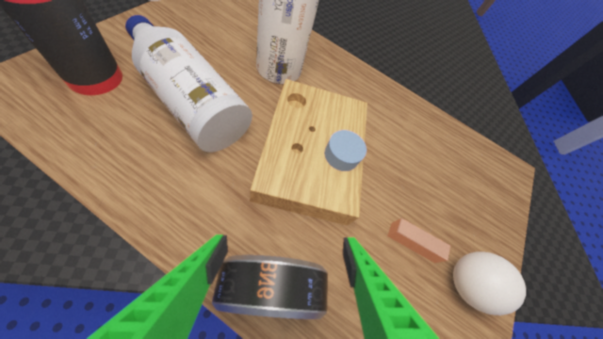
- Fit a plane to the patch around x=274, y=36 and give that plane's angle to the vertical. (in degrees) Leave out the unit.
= 0
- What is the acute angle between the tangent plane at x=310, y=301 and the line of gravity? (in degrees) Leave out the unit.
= 58
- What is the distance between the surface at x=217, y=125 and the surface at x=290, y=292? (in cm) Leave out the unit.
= 17
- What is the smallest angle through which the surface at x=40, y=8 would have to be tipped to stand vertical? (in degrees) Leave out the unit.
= 0
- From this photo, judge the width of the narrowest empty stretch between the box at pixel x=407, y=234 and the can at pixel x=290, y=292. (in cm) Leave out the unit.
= 10
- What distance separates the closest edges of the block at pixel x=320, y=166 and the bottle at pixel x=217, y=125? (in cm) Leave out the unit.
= 2
